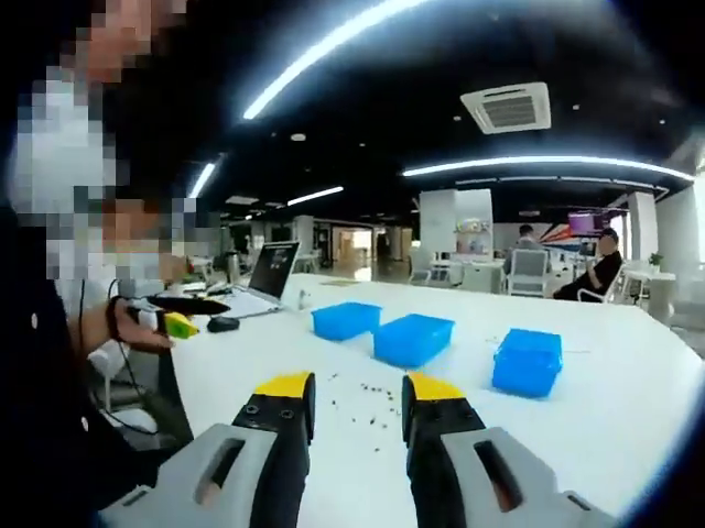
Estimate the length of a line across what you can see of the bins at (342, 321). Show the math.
Physical size ~ 18.2 cm
Edge pixels: (312, 327), (380, 314)
Apparent size = sqrt((380 - 312)**2 + (327 - 314)**2) = 69 px
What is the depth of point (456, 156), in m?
3.315
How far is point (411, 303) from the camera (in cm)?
89.8
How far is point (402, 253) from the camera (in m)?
5.001
